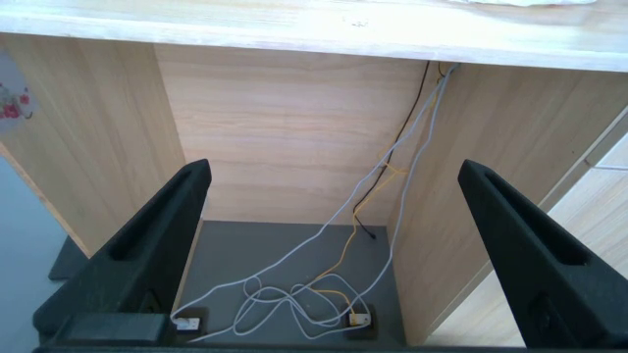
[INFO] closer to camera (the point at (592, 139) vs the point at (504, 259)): point at (504, 259)
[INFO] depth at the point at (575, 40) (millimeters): 340
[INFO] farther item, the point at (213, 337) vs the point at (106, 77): point at (213, 337)
